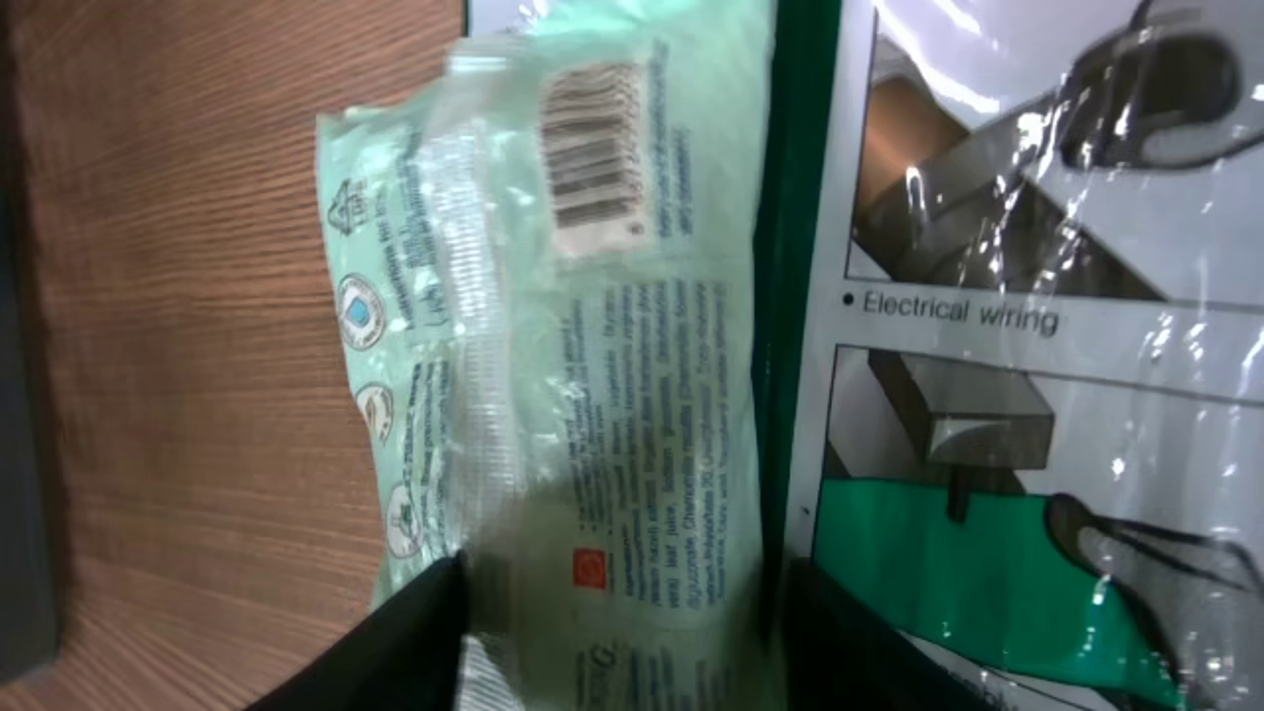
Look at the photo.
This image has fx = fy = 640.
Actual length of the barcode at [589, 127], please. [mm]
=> 25 mm
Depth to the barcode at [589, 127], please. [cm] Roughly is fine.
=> 8 cm
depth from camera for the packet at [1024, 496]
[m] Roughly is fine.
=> 0.08 m
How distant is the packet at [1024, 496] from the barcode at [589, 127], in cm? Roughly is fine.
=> 7 cm
